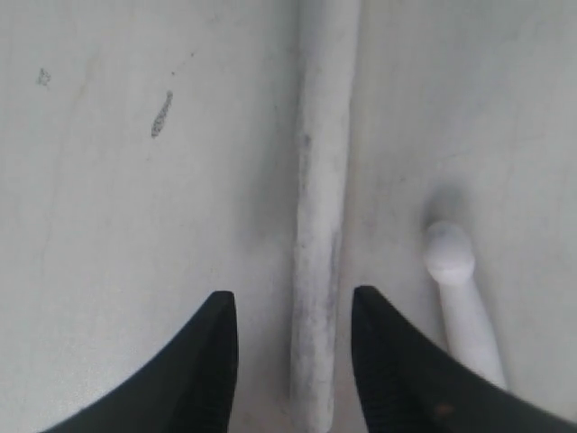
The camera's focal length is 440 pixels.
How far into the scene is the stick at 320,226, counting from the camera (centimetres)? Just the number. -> 12.6
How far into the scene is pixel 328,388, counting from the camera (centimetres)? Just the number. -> 15.1
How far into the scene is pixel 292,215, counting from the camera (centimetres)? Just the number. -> 13.6
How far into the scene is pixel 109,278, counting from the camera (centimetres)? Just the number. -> 14.2
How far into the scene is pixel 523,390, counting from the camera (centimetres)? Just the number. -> 15.9
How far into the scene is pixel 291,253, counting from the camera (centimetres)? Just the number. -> 14.0
